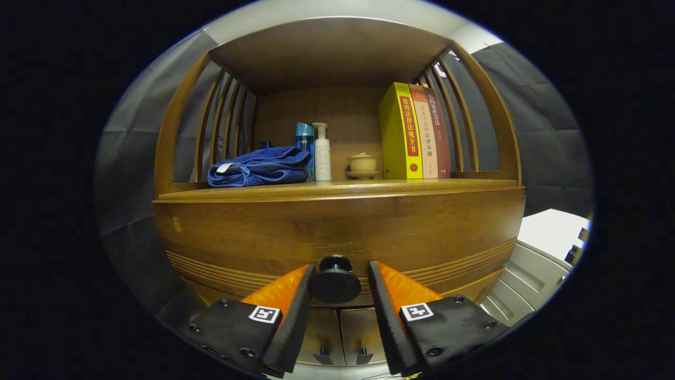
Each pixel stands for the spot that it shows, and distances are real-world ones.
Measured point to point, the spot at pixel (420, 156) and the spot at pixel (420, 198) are 24.0 centimetres apart.
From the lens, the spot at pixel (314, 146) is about 45.7 centimetres away.
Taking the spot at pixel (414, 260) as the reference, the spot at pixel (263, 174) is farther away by 10.0 centimetres.
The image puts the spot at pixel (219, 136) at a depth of 32.0 centimetres.
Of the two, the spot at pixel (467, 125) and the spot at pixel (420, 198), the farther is the spot at pixel (467, 125).
